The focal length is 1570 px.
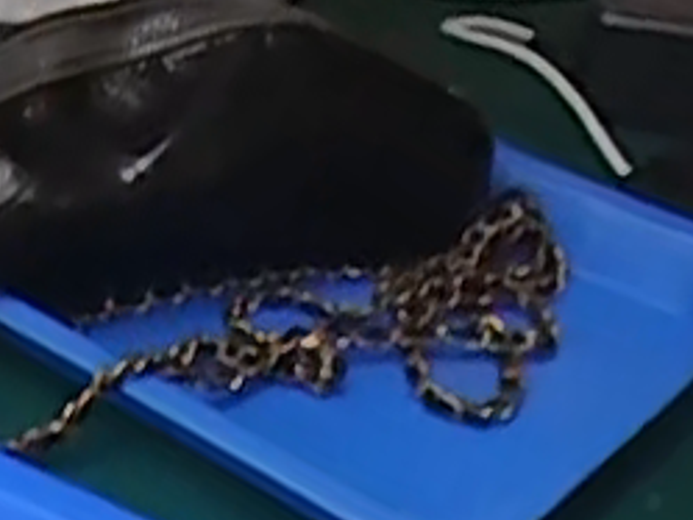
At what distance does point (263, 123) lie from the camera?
21.27 inches

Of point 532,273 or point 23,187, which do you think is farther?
point 532,273

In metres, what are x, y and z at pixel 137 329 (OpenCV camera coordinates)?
(-0.072, 0.024, 0.535)

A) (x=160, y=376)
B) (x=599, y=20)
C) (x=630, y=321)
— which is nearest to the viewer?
(x=160, y=376)

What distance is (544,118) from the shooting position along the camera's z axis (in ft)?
2.186

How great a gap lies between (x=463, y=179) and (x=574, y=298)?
59 millimetres

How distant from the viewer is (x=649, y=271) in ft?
1.933

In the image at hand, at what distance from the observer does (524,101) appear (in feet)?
2.213

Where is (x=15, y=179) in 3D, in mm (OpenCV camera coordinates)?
(-103, -25, 479)

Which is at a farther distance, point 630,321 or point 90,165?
point 630,321

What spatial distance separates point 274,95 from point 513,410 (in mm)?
133

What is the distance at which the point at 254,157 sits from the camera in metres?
0.544

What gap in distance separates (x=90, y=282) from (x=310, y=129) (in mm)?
94

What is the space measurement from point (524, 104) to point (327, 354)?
0.681 ft

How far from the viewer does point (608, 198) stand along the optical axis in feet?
2.004

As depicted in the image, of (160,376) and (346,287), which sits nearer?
(160,376)

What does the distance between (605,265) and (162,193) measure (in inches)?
6.79

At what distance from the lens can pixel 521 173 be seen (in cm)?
62.4

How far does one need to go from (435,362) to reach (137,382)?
0.115 metres

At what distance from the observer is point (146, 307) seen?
1.782 ft

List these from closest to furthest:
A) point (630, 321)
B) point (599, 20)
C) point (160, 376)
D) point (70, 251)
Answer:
1. point (160, 376)
2. point (70, 251)
3. point (630, 321)
4. point (599, 20)

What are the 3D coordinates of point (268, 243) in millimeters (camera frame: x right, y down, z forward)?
(-28, -6, 560)

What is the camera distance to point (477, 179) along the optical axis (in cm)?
58.6
